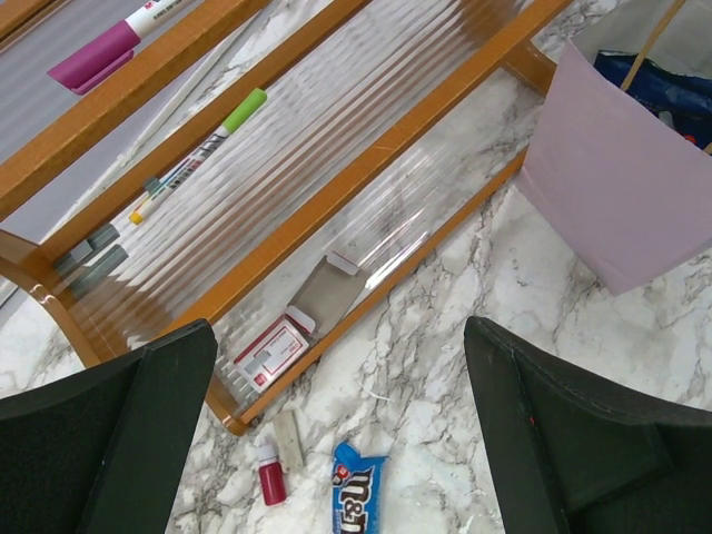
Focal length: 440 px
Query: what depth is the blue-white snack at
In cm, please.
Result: Around 37.8 cm
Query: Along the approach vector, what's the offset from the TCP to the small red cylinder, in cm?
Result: Around 3.5 cm
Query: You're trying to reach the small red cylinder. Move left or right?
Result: Left
